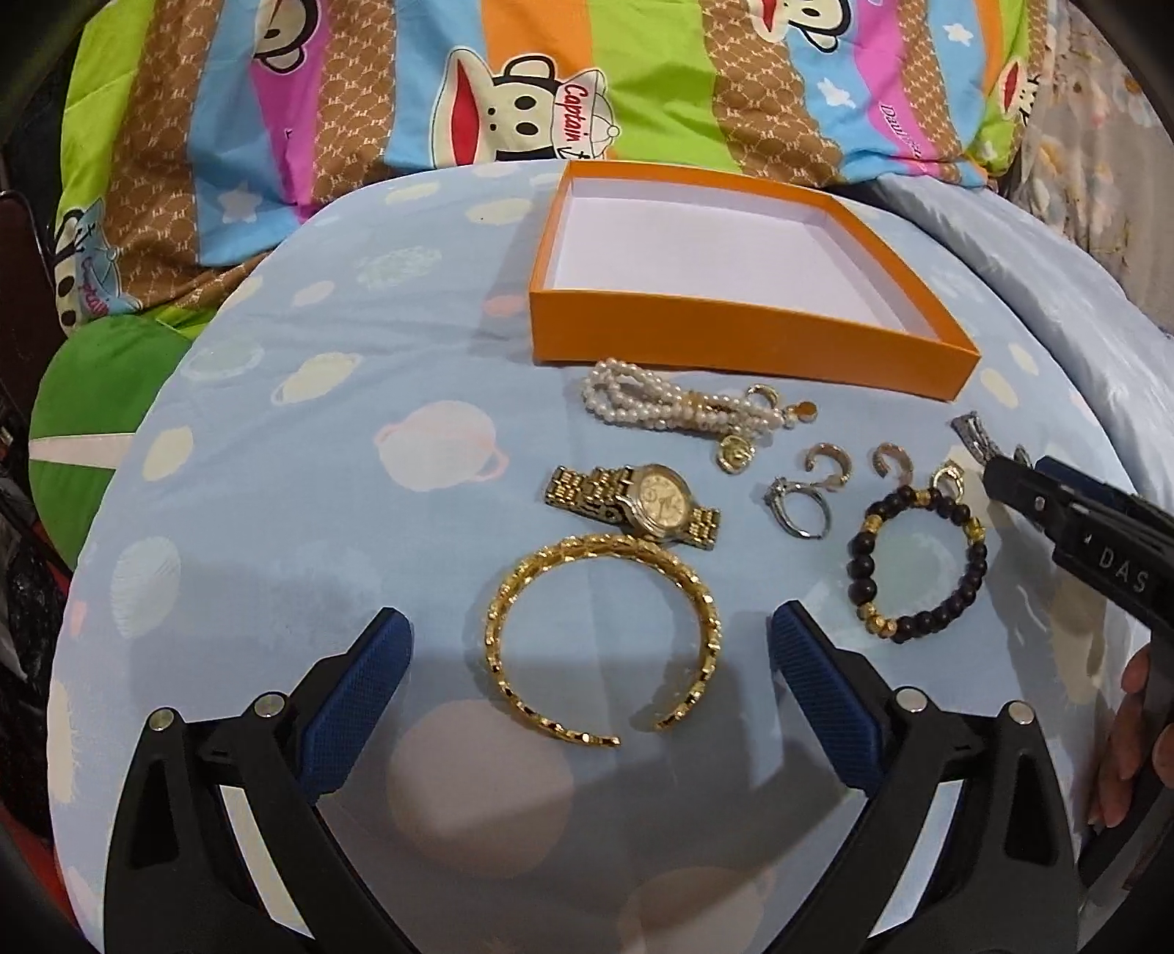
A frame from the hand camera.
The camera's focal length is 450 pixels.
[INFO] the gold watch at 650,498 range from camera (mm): 126
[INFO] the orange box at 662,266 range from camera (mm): 224
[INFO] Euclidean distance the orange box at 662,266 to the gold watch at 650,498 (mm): 157
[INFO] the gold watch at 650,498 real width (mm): 19
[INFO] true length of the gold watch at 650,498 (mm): 52
